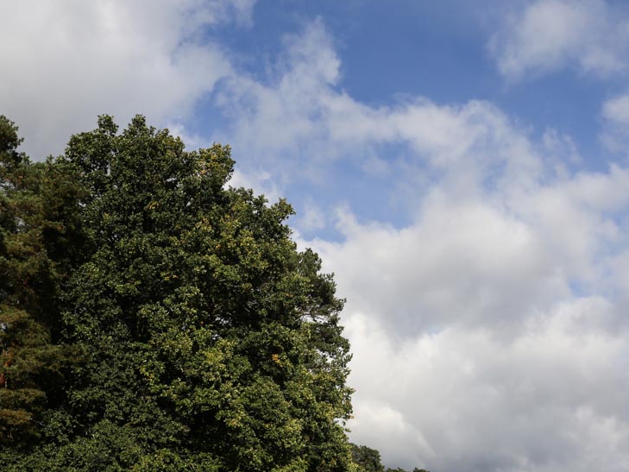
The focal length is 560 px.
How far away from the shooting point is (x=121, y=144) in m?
38.1

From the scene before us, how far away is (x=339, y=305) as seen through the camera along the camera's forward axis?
51286 millimetres

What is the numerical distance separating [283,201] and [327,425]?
1641cm

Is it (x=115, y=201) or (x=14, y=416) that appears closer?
(x=14, y=416)

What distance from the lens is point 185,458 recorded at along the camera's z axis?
3248cm

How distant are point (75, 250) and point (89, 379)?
8.63 meters

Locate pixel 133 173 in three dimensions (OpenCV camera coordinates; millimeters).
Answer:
(-11489, -3884, 37494)

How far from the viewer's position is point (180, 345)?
32.1 metres

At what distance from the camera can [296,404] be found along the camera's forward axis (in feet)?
121

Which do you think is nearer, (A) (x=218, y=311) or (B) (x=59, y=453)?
(B) (x=59, y=453)

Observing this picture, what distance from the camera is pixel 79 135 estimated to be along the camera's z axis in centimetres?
3921

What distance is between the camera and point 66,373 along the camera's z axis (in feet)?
113

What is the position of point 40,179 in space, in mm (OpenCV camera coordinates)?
(-15885, -3232, 34761)

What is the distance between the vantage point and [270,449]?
3351 cm

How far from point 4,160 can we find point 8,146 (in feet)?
3.36

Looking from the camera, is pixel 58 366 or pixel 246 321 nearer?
pixel 58 366

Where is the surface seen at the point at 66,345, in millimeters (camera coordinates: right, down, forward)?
(-14273, 6423, 33656)

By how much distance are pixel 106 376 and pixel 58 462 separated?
5.02m

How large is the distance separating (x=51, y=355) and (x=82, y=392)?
3.09m

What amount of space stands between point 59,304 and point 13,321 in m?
5.67

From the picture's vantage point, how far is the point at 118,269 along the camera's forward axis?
35.6m
